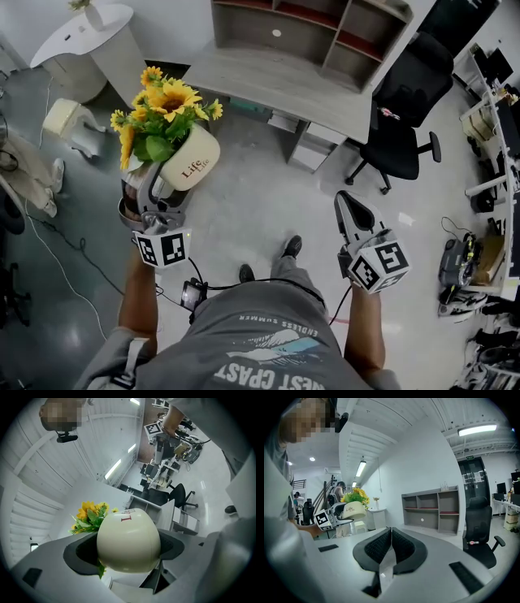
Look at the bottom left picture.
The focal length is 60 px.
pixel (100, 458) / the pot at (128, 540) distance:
2.853 meters
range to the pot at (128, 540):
0.057 meters
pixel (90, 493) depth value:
1.064 meters
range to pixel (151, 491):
1.348 meters
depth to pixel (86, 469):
1.751 meters
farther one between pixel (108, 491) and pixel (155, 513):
pixel (108, 491)
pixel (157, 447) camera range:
0.195 meters
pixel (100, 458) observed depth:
2.022 meters
